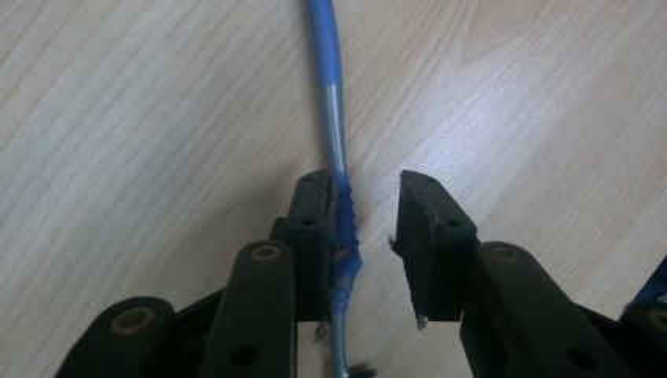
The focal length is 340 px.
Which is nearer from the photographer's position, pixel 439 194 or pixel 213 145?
pixel 439 194

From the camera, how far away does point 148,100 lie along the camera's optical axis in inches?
4.78

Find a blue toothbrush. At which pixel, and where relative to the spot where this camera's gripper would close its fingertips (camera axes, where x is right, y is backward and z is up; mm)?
(339,118), offset (-8, -12, 33)

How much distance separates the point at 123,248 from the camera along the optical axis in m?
0.12

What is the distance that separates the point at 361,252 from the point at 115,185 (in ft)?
0.30

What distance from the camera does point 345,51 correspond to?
12.9 cm

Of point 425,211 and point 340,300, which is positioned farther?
point 340,300

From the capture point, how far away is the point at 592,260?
0.478ft

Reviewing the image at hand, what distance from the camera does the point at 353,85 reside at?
130mm

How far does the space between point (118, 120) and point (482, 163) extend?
13.8 centimetres

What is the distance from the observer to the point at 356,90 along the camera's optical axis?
13.0 cm

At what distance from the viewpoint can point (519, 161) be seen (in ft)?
0.46

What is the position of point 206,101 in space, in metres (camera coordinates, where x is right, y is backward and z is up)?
(-0.046, -0.124, 0.032)

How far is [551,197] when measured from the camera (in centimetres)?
14.2

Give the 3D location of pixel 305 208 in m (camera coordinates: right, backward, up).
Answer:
(-0.007, -0.081, -0.005)

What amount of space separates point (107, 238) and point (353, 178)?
92 millimetres

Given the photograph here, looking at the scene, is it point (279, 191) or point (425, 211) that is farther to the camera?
point (279, 191)

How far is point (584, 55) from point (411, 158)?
8.6cm
